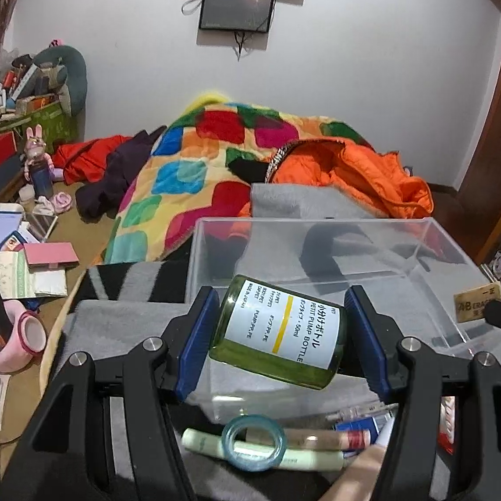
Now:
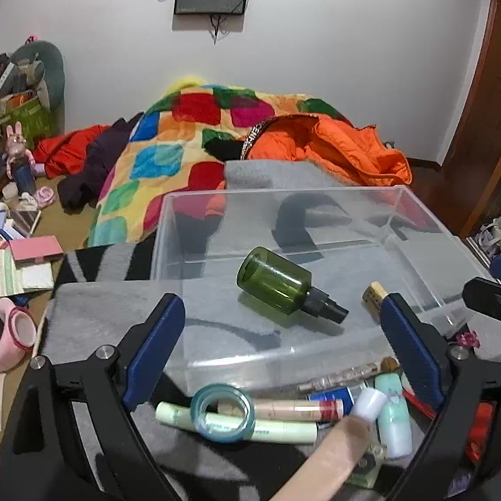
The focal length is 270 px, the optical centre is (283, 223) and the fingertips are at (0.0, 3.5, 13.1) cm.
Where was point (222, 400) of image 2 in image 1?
[251, 429]
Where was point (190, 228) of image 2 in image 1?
[219, 253]
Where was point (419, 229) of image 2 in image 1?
[445, 261]
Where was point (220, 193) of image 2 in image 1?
[251, 220]
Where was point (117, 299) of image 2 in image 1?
[143, 320]
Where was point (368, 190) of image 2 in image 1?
[396, 223]
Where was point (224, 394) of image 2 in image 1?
[256, 424]
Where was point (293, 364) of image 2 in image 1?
[322, 394]
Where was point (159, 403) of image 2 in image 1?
[186, 429]
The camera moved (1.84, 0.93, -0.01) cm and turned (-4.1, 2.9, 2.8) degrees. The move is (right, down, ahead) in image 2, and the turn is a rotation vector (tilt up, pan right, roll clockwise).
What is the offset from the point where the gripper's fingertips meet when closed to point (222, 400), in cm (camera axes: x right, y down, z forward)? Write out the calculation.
Match in image 1: (251, 429)
Lens distortion: too large to triangulate
Depth by eye ≈ 14.9 cm
Right of the camera ≈ -4.1 cm
Down from the camera ≈ 11.8 cm
From the fingertips = (right, down, depth) − fingertips = (-4.1, 11.8, 14.9) − (0.0, 3.5, 13.1) = (-4.1, 8.3, 1.8) cm
If I closed now, would that point be between the fingertips? no
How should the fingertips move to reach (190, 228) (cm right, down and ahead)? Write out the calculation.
Match in image 1: (219, 253)
Lens distortion: too large to triangulate
Depth by eye ≈ 25.5 cm
Right of the camera ≈ -9.1 cm
Down from the camera ≈ 0.5 cm
From the fingertips = (right, down, depth) − fingertips = (-9.1, 0.5, 25.5) − (0.0, 3.5, 13.1) = (-9.1, -3.0, 12.4) cm
If I closed now, would that point be between the fingertips? no
